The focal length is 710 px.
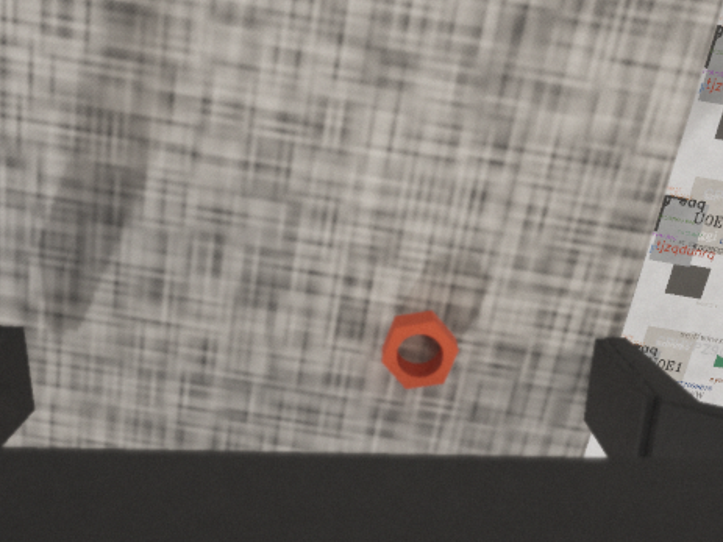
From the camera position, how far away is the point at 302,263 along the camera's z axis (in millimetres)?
137

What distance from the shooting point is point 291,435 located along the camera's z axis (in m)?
0.15

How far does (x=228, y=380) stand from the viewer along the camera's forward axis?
144mm

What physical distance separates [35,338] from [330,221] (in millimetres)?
65

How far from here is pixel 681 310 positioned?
905 millimetres

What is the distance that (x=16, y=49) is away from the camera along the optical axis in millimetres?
127

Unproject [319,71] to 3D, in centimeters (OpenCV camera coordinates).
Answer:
(-0.8, -3.5, 12.7)

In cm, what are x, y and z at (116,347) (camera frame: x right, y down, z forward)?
(-5.0, 1.6, 14.2)

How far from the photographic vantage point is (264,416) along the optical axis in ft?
0.48

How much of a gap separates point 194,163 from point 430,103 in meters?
0.04

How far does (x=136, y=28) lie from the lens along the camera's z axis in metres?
0.13

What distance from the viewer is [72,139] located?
13.1 cm

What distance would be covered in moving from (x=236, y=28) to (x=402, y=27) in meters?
0.03
